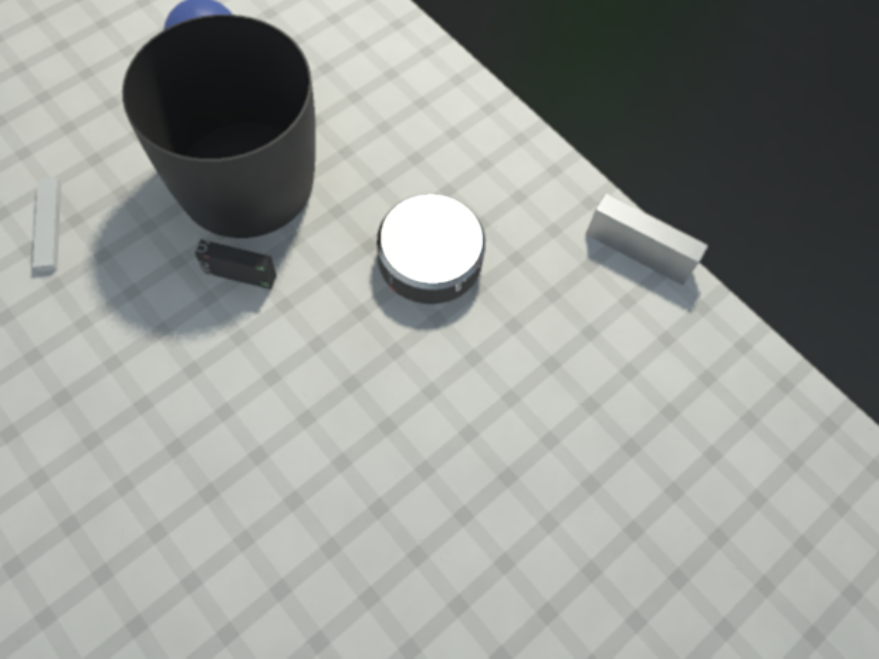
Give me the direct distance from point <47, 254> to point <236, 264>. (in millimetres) 155 millimetres
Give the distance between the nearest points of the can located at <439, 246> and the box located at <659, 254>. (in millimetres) 89 millimetres
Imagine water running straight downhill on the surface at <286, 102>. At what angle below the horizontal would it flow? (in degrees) 84°
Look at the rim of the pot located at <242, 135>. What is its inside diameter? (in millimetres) 129 millimetres
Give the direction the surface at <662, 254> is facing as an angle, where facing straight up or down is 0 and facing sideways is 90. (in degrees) 90°
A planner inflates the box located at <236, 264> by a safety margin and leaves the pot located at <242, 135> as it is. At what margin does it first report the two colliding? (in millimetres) 18 millimetres
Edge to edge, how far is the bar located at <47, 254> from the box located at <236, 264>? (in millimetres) 115 millimetres
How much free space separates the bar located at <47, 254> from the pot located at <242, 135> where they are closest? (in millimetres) 92 millimetres
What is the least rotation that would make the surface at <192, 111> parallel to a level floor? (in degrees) 83°
